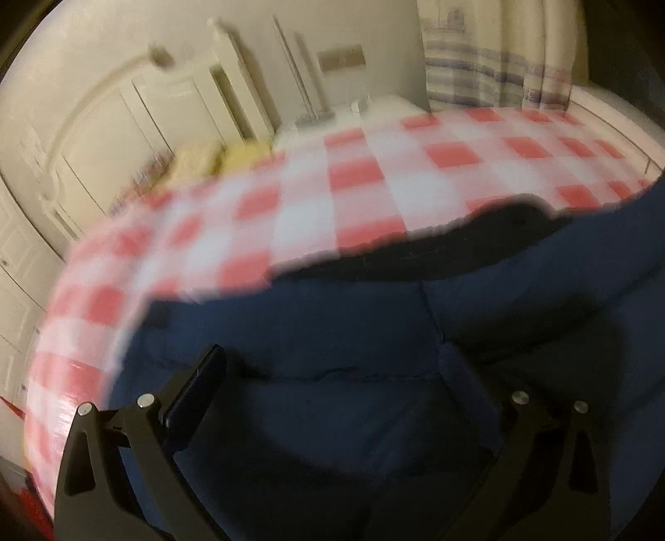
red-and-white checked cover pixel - (374, 166)
